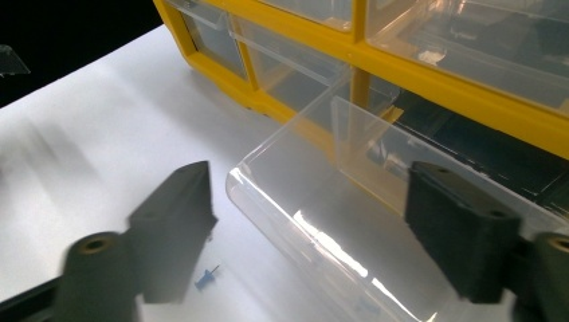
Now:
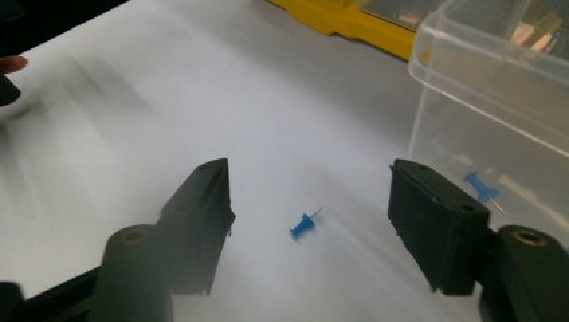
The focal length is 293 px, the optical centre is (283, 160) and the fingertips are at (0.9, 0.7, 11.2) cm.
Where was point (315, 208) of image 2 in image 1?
[215, 264]
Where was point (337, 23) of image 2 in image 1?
[250, 103]
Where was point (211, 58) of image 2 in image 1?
[152, 127]
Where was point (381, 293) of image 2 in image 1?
out of view
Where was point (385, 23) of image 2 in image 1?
[284, 107]
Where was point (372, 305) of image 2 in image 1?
out of view
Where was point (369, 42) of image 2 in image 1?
[273, 119]
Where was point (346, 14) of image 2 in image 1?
[256, 96]
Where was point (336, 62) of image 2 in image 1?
[249, 134]
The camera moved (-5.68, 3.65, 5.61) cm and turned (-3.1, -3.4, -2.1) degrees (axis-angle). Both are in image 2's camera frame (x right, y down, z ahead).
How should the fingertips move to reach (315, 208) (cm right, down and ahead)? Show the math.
Same point in image 1: (215, 264)
Lens distortion: small
Corrected for the turn = (215, 264) rotated by (3.1, 3.4, 2.1) degrees = (231, 243)
Shift in x = 231 - 315 = -84 px
Pixels from centre = 231 - 283 = -52 px
Depth = (focal length * move right - pixels from centre * move ahead) / shift = (293 * (-5.68) - (-52) * 5.61) / (-84) = (-1664.24 - (-291.72)) / (-84) = -1372.52 / (-84) = 16.3 cm
Right of the camera = (x - centre x) * depth / focal length = (315 - 283) * 16.3 / 293 = 1.8 cm
Down from the camera = (y - centre y) * depth / focal length = (208 - 160) * 16.3 / 293 = 2.7 cm
Offset = (right, down, depth) - fingertips = (1.8, 2.7, 16.3) - (0.9, 0.7, 11.2) = (0.9, 2.0, 5.1) cm
Between the fingers? no
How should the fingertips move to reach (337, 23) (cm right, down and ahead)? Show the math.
Same point in image 1: (250, 103)
Lens distortion: small
Corrected for the turn = (250, 103) rotated by (3.1, 3.4, 2.1) degrees = (270, 86)
Shift in x = 270 - 337 = -67 px
Pixels from centre = 270 - 283 = -13 px
Depth = (focal length * move right - pixels from centre * move ahead) / shift = (293 * (-5.68) - (-13) * 5.61) / (-67) = (-1664.24 - (-72.93)) / (-67) = -1591.31 / (-67) = 23.8 cm
Right of the camera = (x - centre x) * depth / focal length = (337 - 283) * 23.8 / 293 = 4.4 cm
Down from the camera = (y - centre y) * depth / focal length = (23 - 160) * 23.8 / 293 = -11.1 cm
Offset = (right, down, depth) - fingertips = (4.4, -11.1, 23.8) - (0.9, 0.7, 11.2) = (3.5, -11.8, 12.6) cm
Between the fingers? no
